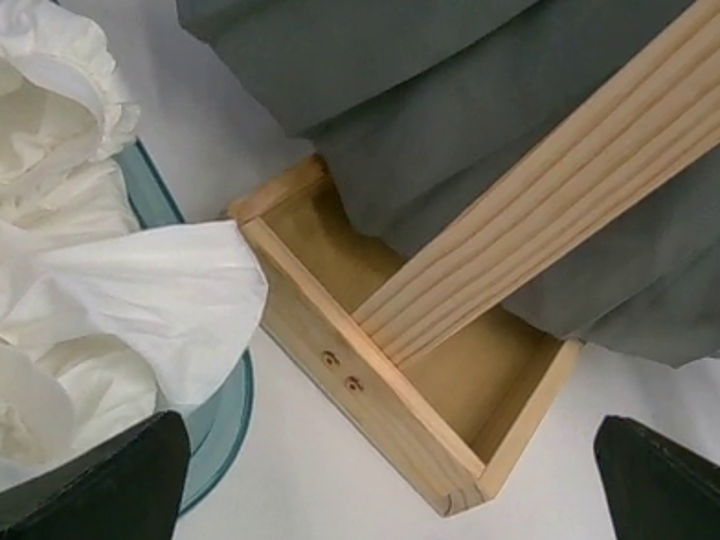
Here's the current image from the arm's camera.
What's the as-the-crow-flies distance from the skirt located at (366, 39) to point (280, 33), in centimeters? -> around 4cm
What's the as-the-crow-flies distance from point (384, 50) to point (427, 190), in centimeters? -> around 9cm
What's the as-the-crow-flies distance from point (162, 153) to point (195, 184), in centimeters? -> around 3cm
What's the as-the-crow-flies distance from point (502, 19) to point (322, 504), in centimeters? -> around 28cm
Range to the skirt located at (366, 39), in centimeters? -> around 37cm
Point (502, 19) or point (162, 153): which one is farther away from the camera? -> point (162, 153)
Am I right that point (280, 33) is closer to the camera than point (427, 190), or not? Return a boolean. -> true
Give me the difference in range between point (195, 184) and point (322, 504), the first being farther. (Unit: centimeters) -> around 8cm
